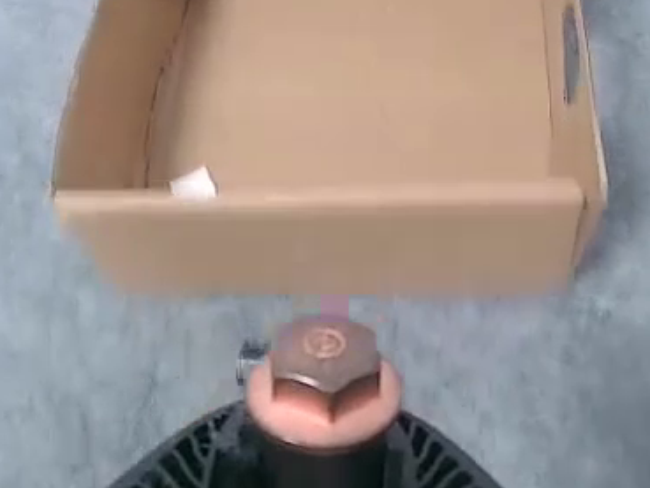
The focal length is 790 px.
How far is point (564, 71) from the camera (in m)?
0.332
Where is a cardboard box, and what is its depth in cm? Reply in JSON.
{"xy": [351, 43], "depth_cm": 39.3}
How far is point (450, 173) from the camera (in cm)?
34.8
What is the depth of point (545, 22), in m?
0.380
